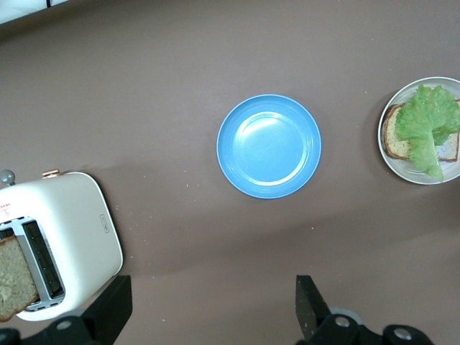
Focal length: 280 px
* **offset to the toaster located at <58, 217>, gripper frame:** 10.4 in to the left, then 1.1 in down, then 10.6 in forward
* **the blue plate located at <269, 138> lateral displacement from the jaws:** 3.2 in to the right
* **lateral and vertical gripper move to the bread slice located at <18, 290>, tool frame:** 12.2 in to the left, then 5.2 in down
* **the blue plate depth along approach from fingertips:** 15.5 in
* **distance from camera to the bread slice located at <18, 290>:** 16.3 in
